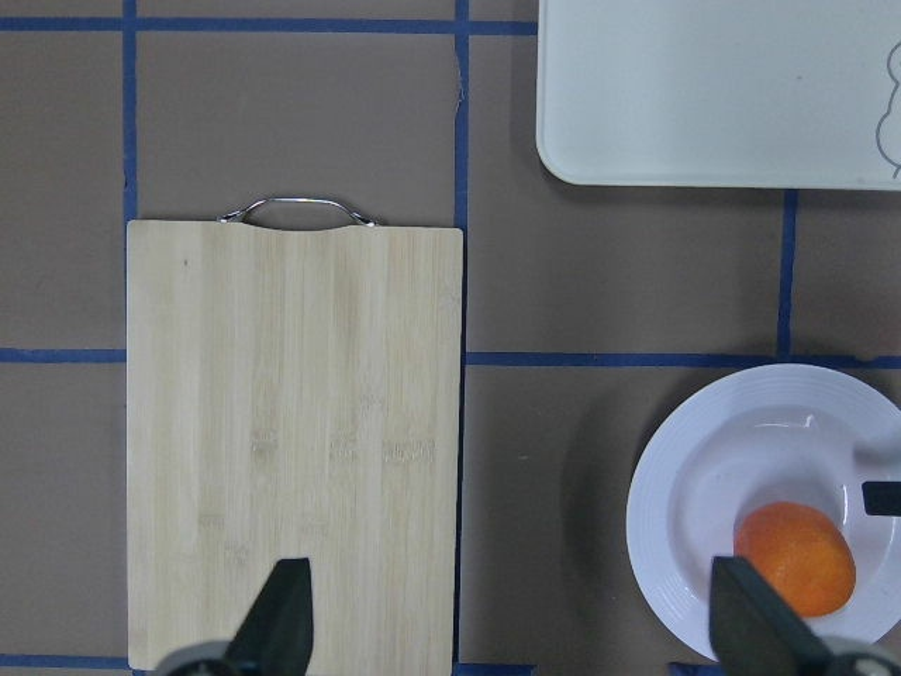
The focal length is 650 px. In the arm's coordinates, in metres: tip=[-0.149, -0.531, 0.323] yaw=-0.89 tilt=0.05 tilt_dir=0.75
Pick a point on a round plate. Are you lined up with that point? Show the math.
Round plate: pixel (798, 433)
Where the gripper would land: (473, 392)
Error right in the picture ≈ 0.236 m
Error up in the picture ≈ -0.031 m
Picture right, in the arm's axes = (cos(yaw), sin(yaw)) = (cos(-0.89), sin(-0.89)) = (0.629, -0.777)
Picture up, in the arm's axes = (-sin(yaw), cos(yaw)) = (0.777, 0.629)
Move = error right × picture right + error up × picture up = 0.236 × (0.629, -0.777) + (-0.031) × (0.777, 0.629) = (0.124, -0.203) m
New position = tip + move = (-0.149, -0.531) + (0.124, -0.203) = (-0.025, -0.734) m
Length of the move = √(0.124² + (-0.203)²) = 0.238 m
Lined up (within 0.02 m)? 0.238 ≥ 0.02, so no
